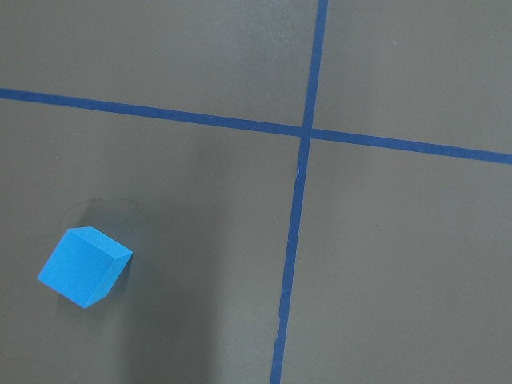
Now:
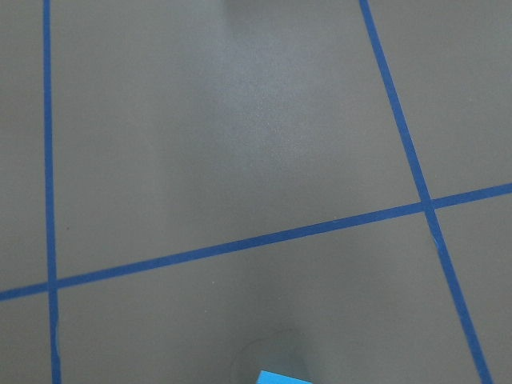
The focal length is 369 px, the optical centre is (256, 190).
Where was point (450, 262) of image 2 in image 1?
[303, 191]
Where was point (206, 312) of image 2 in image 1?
[57, 158]
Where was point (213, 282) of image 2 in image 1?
[73, 132]
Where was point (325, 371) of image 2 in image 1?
[149, 246]
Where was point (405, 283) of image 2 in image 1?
[253, 195]
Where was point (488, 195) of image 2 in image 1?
[366, 143]
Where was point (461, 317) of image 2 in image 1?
[289, 241]
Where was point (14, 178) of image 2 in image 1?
out of view
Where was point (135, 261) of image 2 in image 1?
[2, 86]
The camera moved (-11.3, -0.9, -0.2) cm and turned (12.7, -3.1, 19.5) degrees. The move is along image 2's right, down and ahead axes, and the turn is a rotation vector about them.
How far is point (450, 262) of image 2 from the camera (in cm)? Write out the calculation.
Same point in image 1: (303, 191)
Lens distortion: small
Without the rotation = (303, 191) rotated by (-12.7, 3.1, -19.5) degrees = (336, 253)
Parallax in x = 336 - 450 = -114 px
Pixels from centre = 336 - 256 = 80 px
Depth = (focal length * move right - pixels from centre * move ahead) / parallax = (369 * (-11.3) - 80 * (-0.2)) / (-114) = (-4169.7 - (-16)) / (-114) = -4153.7 / (-114) = 36.4 cm
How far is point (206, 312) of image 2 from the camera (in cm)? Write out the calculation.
Same point in image 1: (57, 158)
Lens distortion: small
Without the rotation = (57, 158) rotated by (-12.7, 3.1, -19.5) degrees = (92, 304)
Parallax in x = 92 - 206 = -114 px
Pixels from centre = 92 - 256 = -164 px
Depth = (focal length * move right - pixels from centre * move ahead) / parallax = (369 * (-11.3) - (-164) * (-0.2)) / (-114) = (-4169.7 - 32.8) / (-114) = -4202.5 / (-114) = 36.9 cm
